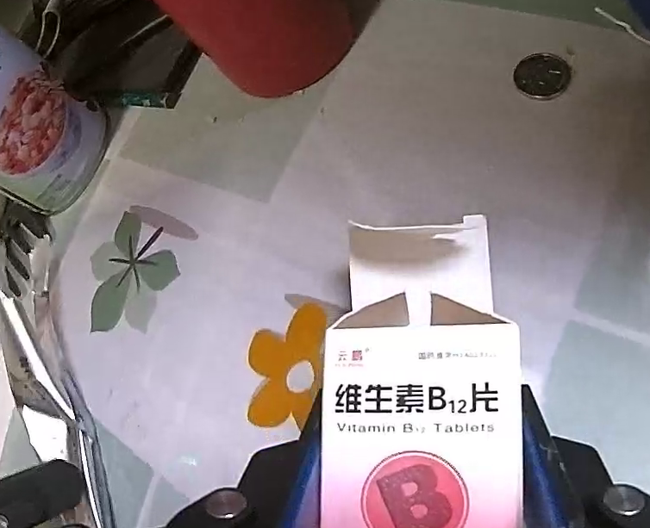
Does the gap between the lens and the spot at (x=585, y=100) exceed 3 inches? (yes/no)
Yes

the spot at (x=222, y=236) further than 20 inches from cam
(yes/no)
No

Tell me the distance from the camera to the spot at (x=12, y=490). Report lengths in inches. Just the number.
5.7

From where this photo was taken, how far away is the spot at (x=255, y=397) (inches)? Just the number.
6.3

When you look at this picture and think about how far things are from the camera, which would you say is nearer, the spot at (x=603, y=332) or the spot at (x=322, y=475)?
spot at (x=322, y=475)

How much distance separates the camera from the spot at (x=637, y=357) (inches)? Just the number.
4.6

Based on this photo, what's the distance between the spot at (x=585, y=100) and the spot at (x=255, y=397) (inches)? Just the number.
5.4

